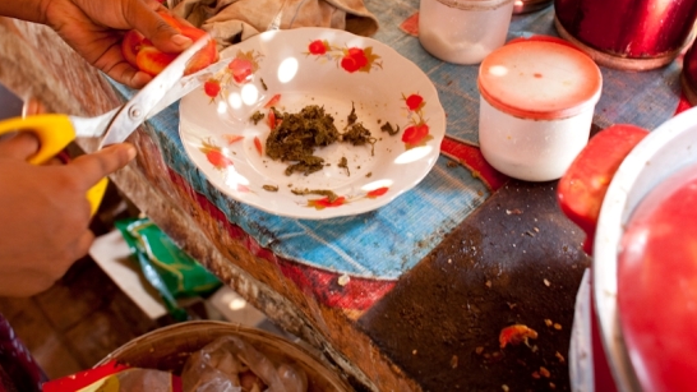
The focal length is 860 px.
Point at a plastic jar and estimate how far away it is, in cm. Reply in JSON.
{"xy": [536, 106], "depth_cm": 62.2}
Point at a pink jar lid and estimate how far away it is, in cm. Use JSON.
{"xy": [540, 79], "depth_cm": 64.4}
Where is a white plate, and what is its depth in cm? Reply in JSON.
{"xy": [326, 87], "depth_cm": 76.7}
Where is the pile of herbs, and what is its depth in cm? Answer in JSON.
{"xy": [310, 137], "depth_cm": 71.0}
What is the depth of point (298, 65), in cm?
76.6
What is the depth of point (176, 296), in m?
1.066
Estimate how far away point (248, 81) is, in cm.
75.2
